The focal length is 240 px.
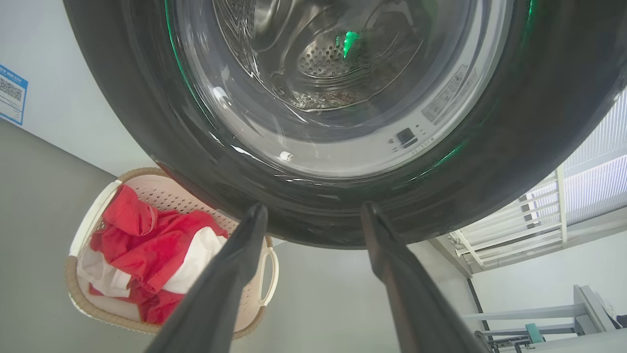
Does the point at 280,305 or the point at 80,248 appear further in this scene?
the point at 280,305

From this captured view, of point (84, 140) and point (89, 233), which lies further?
point (84, 140)

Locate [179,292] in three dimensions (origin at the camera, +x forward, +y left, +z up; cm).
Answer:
(39.2, 22.8, -17.4)

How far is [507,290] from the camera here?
7.362 feet

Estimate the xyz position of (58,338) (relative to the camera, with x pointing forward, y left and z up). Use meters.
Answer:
(0.319, 0.376, -0.218)

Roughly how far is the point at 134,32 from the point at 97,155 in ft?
0.928

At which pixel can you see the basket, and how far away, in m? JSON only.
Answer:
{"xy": [79, 289], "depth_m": 0.257}

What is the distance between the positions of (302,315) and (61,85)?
0.719 m

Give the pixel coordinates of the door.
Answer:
(539, 123)

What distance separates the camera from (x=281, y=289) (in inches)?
26.65

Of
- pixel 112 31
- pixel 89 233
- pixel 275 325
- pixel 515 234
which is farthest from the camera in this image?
pixel 515 234

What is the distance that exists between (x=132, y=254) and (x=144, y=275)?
0.121ft

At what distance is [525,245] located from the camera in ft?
6.705

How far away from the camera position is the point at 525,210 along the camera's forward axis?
1.712m

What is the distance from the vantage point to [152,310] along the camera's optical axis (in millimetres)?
390

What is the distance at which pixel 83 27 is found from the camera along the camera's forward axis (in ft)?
0.721

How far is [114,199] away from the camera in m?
0.331

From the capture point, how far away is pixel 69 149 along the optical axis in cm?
39.4

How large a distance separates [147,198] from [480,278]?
2.986m
